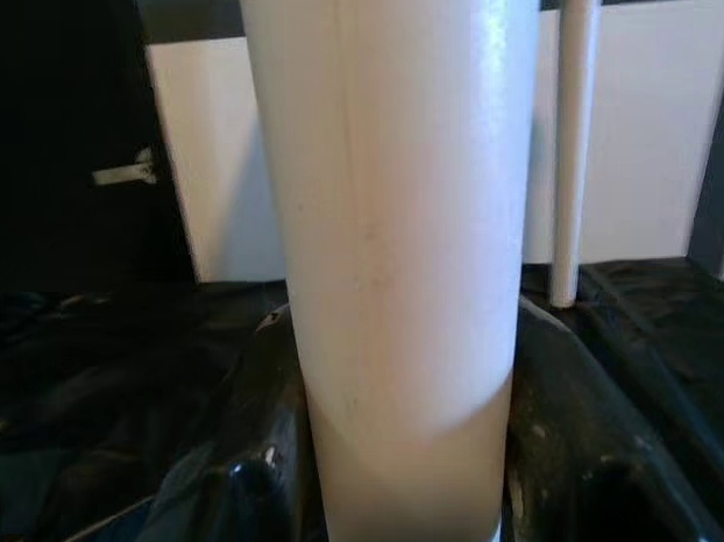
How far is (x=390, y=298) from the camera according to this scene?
0.06m

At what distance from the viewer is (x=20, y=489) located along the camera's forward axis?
0.35 m

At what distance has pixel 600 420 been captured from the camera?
56mm

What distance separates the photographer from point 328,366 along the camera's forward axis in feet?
0.20

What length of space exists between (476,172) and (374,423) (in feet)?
0.11

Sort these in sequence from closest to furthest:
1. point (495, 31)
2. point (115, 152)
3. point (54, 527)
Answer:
point (495, 31), point (54, 527), point (115, 152)

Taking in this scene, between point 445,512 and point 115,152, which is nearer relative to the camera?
point 445,512

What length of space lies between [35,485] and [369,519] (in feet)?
1.29

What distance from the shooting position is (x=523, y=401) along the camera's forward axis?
64mm

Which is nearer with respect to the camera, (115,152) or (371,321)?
(371,321)

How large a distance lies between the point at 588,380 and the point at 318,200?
41mm

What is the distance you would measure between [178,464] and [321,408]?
1.9 cm

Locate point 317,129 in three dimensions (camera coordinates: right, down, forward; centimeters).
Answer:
(-0.5, -1.7, 5.5)

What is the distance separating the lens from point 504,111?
0.180ft

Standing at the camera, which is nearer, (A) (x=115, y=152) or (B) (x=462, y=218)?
(B) (x=462, y=218)

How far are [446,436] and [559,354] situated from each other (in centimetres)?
1.9

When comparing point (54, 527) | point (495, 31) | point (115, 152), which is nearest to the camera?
point (495, 31)

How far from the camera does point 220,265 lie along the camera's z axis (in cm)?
78.9

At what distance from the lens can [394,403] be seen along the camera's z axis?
0.194ft

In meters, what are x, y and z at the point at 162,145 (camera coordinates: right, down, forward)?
(-0.317, -0.199, 0.744)

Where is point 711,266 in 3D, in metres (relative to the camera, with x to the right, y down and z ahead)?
(0.553, -0.006, 0.744)

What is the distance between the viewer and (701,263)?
0.74 meters

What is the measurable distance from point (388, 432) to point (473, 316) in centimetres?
1.8
